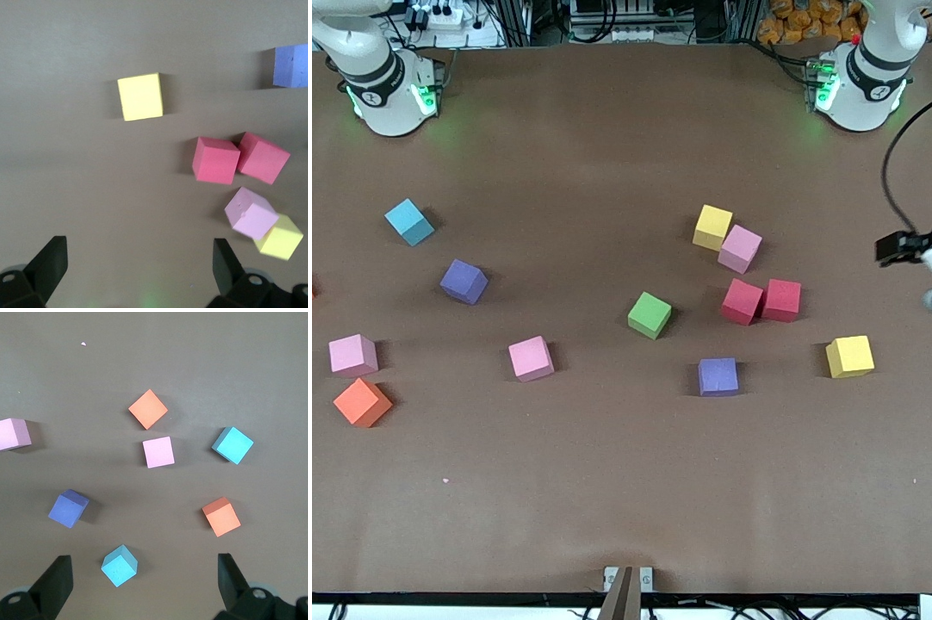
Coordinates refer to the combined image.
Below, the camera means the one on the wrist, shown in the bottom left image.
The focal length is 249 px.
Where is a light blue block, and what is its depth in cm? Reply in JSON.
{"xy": [119, 564], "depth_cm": 57.5}
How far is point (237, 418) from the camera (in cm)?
58.6
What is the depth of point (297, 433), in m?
0.59
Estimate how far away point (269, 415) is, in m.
0.58
